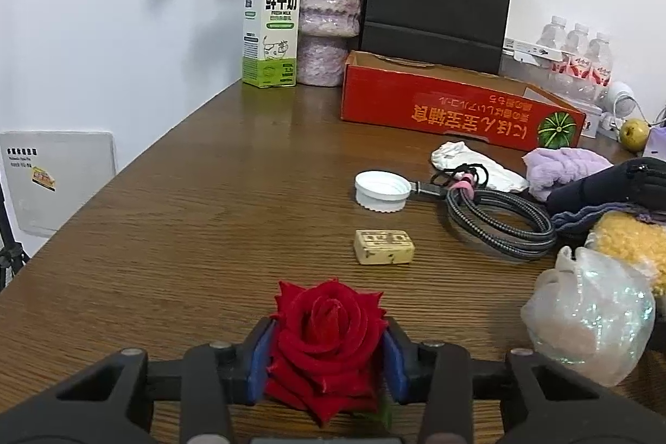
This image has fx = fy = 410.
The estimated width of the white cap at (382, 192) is 1.5 inches.
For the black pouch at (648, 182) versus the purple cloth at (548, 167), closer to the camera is the black pouch.
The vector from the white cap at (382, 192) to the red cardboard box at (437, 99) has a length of 9.5 inches.
